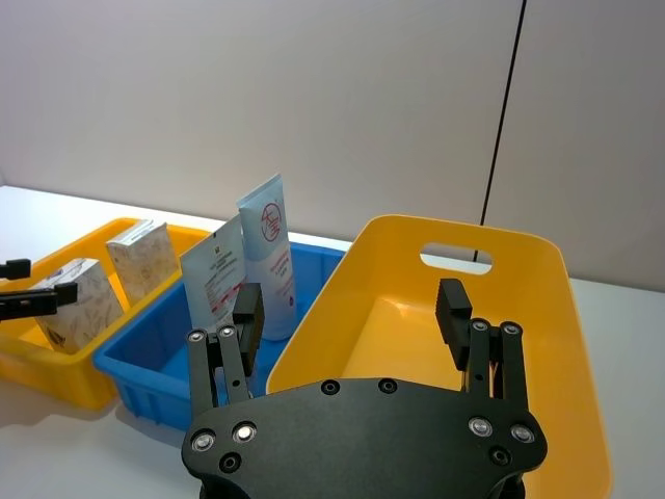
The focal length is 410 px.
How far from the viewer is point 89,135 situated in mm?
729

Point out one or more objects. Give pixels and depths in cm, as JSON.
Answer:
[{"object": "large yellow bin", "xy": [417, 312], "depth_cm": 50.5}]

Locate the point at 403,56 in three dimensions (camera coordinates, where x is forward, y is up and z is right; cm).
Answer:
(49.4, 23.2, 8.4)

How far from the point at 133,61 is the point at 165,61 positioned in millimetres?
61

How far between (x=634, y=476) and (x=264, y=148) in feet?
1.881

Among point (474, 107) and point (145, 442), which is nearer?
point (145, 442)

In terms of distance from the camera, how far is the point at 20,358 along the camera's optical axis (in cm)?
35.5

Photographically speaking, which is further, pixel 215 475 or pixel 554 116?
pixel 554 116

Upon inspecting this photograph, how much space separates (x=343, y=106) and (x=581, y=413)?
0.443 metres

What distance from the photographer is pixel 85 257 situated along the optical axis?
52.8 cm

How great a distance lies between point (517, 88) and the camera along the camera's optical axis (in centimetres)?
47.0

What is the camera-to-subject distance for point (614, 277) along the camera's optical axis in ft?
1.814

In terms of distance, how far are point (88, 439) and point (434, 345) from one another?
0.352 m

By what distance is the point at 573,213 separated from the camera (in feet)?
1.725

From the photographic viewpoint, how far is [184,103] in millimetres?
631

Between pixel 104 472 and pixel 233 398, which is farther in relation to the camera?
pixel 104 472

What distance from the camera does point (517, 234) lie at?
1.381 feet

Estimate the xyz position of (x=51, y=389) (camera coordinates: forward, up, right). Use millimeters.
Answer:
(389, -136, -272)
